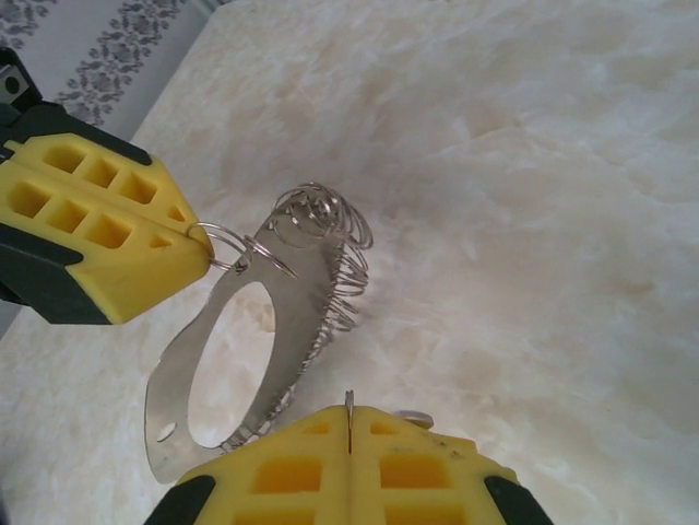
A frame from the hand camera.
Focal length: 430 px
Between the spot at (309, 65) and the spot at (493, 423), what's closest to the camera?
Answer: the spot at (493, 423)
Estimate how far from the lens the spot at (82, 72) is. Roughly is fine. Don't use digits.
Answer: sixty-six centimetres
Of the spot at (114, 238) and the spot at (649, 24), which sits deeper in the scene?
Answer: the spot at (649, 24)
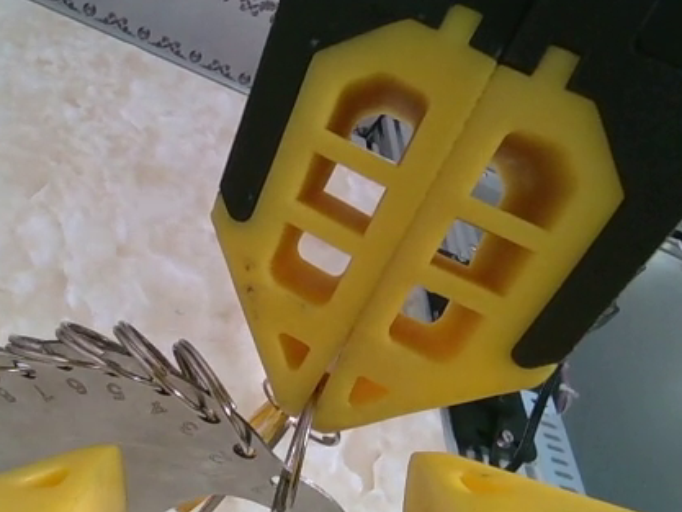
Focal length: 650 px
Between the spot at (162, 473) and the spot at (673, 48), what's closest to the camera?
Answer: the spot at (673, 48)
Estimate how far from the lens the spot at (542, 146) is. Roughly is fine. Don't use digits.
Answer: eight centimetres
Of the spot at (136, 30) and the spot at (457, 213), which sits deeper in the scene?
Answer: the spot at (136, 30)
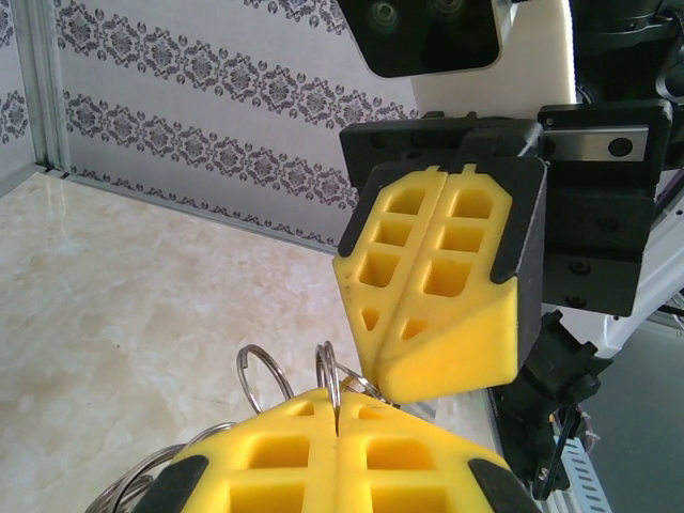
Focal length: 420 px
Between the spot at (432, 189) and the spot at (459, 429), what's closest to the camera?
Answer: the spot at (432, 189)
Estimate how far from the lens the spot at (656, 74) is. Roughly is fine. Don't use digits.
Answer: eighteen centimetres
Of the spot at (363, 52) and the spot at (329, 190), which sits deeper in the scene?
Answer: the spot at (329, 190)
